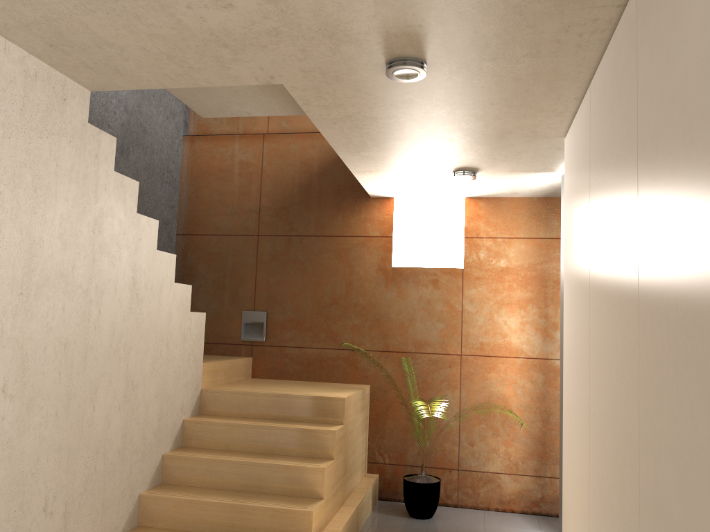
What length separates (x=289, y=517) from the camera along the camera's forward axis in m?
3.41

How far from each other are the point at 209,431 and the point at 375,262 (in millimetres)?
1986

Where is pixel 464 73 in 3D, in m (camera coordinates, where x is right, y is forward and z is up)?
(0.48, 2.68, 0.84)

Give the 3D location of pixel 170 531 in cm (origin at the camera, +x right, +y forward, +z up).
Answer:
(-105, 350, -151)

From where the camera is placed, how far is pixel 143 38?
8.08 ft

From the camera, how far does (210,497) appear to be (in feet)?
11.7

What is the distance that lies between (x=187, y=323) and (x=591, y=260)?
2667mm

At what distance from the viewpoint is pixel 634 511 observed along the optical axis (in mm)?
1819

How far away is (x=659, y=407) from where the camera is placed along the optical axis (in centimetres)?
159

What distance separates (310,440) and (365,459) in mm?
1225

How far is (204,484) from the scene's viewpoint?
149 inches

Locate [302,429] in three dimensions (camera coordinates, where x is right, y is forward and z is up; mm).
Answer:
(-337, 3954, -1050)

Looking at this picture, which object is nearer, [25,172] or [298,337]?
[25,172]

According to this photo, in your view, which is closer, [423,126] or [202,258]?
[423,126]

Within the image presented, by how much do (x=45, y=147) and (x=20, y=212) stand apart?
13.3 inches

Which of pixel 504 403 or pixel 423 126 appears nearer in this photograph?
pixel 423 126

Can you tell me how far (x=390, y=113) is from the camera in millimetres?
3222

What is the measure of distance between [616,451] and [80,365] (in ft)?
7.99

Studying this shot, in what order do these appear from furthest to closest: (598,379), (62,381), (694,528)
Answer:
1. (62,381)
2. (598,379)
3. (694,528)

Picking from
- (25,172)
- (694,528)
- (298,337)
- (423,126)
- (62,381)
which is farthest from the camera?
(298,337)

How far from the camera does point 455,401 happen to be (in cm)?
500

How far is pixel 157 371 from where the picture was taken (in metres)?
3.77

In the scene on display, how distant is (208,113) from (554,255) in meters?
2.89
